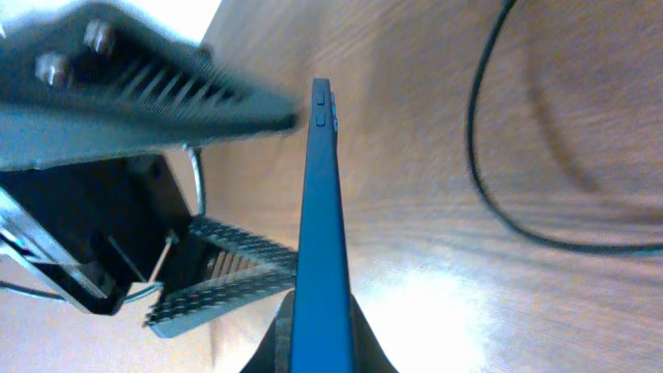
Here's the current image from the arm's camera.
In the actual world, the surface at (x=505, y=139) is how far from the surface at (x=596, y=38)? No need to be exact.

roughly 6 cm

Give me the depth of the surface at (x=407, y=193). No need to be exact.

roughly 25 cm

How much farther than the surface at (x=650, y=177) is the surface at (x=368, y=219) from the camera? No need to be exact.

roughly 16 cm

